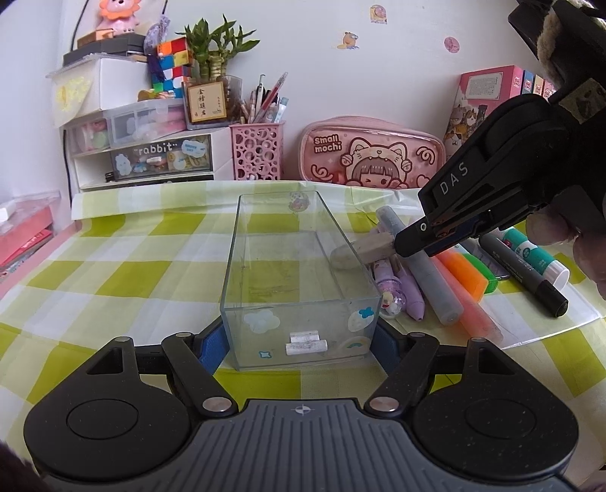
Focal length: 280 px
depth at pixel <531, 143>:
74 mm.
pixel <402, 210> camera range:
340 mm.
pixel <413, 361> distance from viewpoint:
78 mm.
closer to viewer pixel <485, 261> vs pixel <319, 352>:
Pixel <319, 352>.
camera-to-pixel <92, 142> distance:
278 mm.
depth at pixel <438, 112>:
414 mm.
